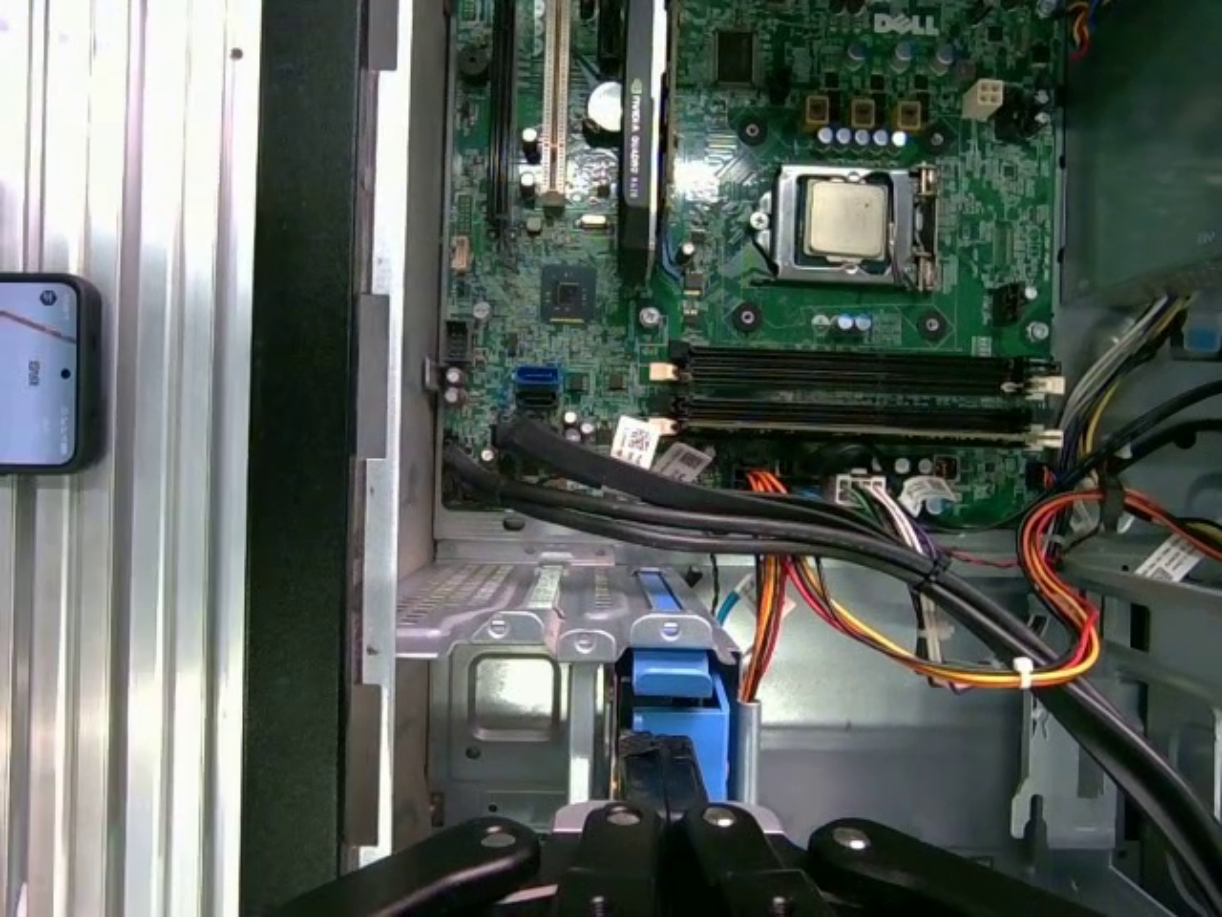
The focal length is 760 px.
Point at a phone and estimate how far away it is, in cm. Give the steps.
Location: (48, 310)
Endpoints: (50, 274), (50, 472)
Apparent size = 472 − 274 = 198 px
True size ≈ 7.9 cm
Depth = focal length × true size ÷ apparent size = 760 × 7.9 ÷ 198 = 30.3 cm
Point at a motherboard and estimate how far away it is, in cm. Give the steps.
Location: (753, 228)
Endpoints: (446, 259), (1055, 263)
Apparent size = √((1055 − 446)² + (263 − 259)²) = 609 px
True size ≈ 24.6 cm
Depth = focal length × true size ÷ apparent size = 760 × 24.6 ÷ 609 = 30.7 cm
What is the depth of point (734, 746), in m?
0.169
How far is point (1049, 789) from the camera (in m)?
0.260
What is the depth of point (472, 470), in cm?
26.4
